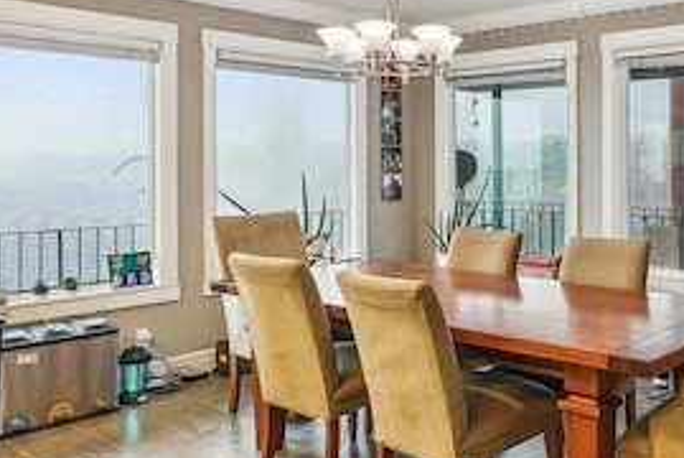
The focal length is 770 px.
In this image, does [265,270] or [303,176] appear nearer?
[265,270]

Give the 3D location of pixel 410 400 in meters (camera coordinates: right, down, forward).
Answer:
(0.24, 0.56, 2.59)

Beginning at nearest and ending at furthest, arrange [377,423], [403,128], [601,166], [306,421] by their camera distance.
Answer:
1. [377,423]
2. [306,421]
3. [601,166]
4. [403,128]

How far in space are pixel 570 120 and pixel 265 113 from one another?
6.99ft

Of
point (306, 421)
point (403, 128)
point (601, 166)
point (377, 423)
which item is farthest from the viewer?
point (403, 128)

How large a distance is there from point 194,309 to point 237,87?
148cm

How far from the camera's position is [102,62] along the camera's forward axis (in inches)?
192

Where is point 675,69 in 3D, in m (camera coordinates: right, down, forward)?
(2.15, -1.03, 4.63)

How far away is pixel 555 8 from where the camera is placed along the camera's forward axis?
5.05 meters

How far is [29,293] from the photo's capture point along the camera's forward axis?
4718mm

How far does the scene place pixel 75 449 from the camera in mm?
3957

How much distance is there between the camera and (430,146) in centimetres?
615

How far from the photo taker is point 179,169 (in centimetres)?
501

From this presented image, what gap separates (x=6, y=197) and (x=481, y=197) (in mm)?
3157

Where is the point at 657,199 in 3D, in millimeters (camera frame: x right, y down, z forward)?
(2102, -191, 4843)

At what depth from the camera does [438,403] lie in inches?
97.7

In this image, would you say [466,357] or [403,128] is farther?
[403,128]

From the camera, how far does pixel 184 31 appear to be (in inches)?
197

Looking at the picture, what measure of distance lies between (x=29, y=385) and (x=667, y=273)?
365 centimetres

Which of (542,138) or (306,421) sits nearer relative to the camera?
(306,421)

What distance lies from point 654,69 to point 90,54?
3448mm

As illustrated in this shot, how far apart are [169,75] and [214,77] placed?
317mm

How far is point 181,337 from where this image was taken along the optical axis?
512cm
